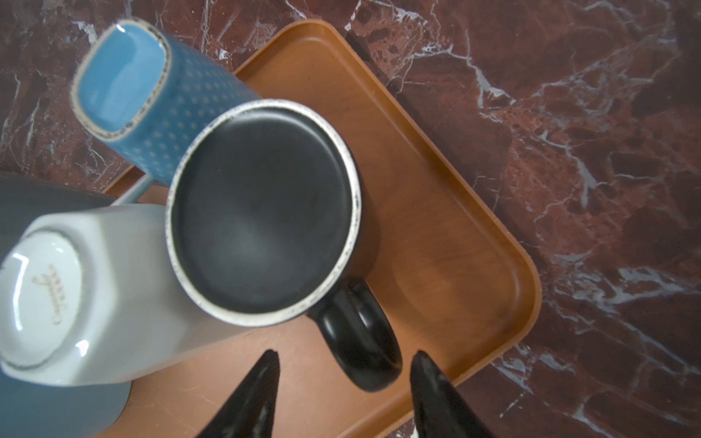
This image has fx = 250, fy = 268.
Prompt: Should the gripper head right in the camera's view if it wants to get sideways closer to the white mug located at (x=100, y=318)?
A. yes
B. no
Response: B. no

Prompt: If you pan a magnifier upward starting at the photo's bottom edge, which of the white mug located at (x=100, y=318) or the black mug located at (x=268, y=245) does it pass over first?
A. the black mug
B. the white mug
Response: B. the white mug

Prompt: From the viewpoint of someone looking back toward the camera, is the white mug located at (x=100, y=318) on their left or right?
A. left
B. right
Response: B. right

